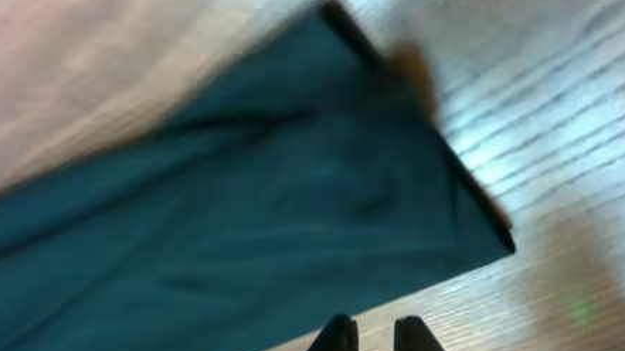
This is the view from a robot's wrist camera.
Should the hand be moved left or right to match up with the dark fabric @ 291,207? Left
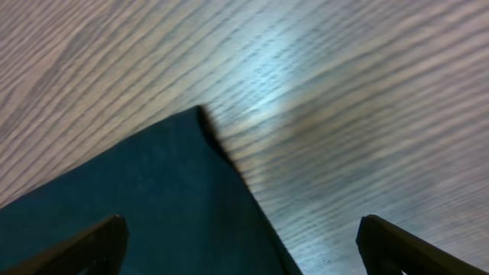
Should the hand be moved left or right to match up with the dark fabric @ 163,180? Left
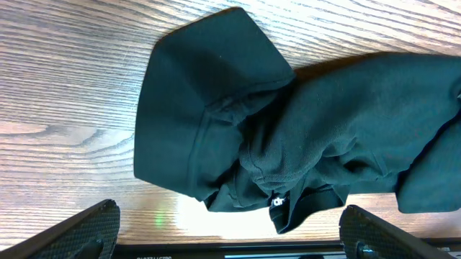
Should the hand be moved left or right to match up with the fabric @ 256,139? Right
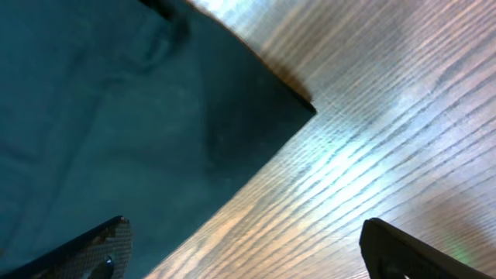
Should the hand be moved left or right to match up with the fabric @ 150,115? Left
